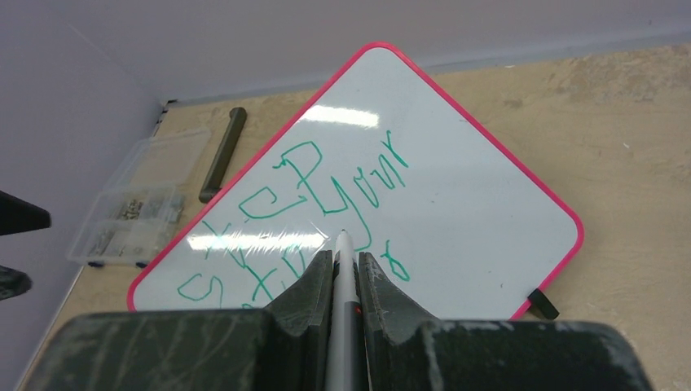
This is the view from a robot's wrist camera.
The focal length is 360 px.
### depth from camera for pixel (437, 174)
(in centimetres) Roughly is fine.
Looks like 32 cm.

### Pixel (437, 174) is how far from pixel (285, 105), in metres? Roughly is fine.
Around 0.39 m.

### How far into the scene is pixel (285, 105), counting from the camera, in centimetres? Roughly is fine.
Estimated at 63 cm.

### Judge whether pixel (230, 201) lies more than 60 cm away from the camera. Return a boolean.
false

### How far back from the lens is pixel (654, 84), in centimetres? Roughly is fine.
40 cm.

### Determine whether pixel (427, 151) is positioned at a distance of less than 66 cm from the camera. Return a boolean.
true

